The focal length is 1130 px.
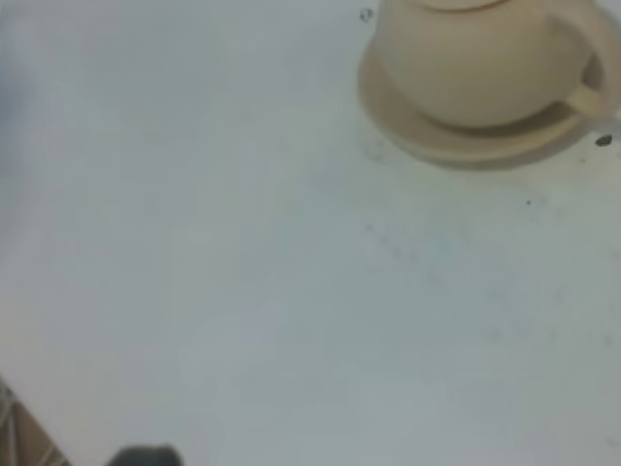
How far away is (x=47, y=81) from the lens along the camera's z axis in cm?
56.6

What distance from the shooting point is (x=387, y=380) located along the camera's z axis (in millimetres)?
410

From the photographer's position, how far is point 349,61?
52.4 centimetres

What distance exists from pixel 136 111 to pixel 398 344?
0.192 meters

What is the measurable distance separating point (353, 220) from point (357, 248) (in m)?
0.015

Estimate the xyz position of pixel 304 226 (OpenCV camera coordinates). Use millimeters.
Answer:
(-2, -3, 466)

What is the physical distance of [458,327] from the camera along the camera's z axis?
41.8 cm

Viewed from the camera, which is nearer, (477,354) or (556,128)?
(477,354)

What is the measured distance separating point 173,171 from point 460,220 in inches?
5.32

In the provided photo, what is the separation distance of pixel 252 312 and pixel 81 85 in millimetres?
178

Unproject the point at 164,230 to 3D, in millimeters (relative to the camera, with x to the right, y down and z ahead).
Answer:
(-62, -1, 484)

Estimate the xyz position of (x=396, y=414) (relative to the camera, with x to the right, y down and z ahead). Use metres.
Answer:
(0.031, 0.064, 0.401)

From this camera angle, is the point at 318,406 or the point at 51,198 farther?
the point at 51,198

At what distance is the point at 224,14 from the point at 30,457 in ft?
2.667

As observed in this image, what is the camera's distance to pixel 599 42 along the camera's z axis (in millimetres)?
406

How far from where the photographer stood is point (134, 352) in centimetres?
44.6

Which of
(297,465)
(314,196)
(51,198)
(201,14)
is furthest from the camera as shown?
(201,14)

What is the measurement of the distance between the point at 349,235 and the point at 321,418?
83 mm

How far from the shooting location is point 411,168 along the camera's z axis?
472 mm

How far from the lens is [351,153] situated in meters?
0.486

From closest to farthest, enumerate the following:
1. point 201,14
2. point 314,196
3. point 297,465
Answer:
point 297,465 → point 314,196 → point 201,14

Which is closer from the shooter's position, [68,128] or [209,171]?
[209,171]

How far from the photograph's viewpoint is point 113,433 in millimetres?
424
